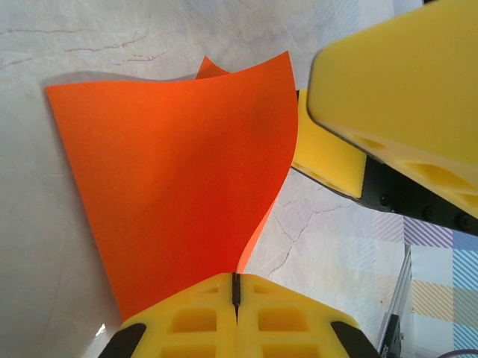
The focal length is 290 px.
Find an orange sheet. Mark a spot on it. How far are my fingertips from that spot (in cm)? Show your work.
Where the fingertips would meet: at (237, 290), depth ≈ 9.3 cm
Orange sheet: at (180, 164), depth ≈ 10.2 cm
Forward = object depth - fingertip depth = 10.2 - 9.3 = 0.9 cm
Right of the fingertips ≈ -2.0 cm
Down from the fingertips ≈ -4.1 cm
Distance = √(forward² + right² + down²) = √(0.9² + (-2.0)² + (-4.1)²) = 4.6 cm
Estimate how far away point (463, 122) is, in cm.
4.6
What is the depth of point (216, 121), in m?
0.11
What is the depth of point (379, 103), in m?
0.05
